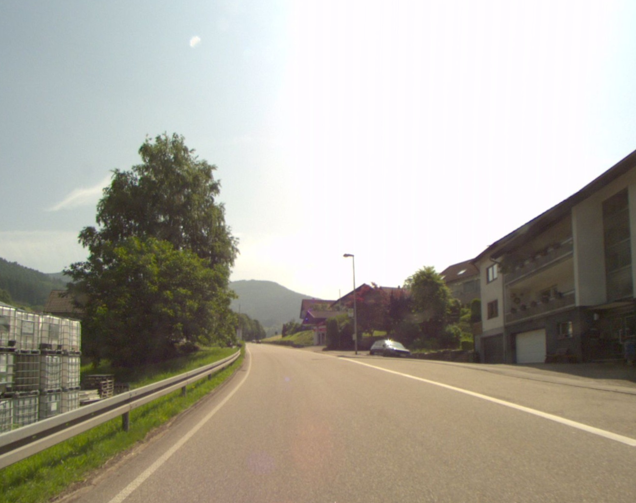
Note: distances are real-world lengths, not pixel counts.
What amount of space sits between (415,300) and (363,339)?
728cm

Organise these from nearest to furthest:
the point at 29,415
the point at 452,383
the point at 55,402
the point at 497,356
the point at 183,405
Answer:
1. the point at 183,405
2. the point at 29,415
3. the point at 55,402
4. the point at 452,383
5. the point at 497,356

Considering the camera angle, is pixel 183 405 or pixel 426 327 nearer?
pixel 183 405

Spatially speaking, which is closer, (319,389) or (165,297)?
(319,389)

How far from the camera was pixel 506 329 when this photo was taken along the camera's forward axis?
31.2 metres

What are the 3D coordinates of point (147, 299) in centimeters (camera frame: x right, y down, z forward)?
(-1093, 311, 2786)

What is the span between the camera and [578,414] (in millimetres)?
8835

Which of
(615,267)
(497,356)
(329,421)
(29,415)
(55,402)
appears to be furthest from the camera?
(497,356)

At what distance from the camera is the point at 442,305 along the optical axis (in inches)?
1900

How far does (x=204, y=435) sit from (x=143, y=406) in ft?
3.87

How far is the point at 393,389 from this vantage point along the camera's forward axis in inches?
526

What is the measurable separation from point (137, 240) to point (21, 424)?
809 inches

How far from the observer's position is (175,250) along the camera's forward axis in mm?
35192

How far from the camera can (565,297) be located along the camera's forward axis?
77.7 ft

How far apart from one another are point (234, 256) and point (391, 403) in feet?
94.6

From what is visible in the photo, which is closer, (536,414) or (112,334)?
(536,414)

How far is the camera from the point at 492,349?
113 feet

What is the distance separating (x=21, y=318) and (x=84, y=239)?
95.0 feet

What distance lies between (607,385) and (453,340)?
101ft

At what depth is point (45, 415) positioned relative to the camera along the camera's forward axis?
11.8 m

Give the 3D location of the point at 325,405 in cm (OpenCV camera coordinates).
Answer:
(17, 380, 1060)

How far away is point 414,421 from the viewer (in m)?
8.20

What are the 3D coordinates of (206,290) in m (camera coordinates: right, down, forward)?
(-7.74, 2.76, 30.42)
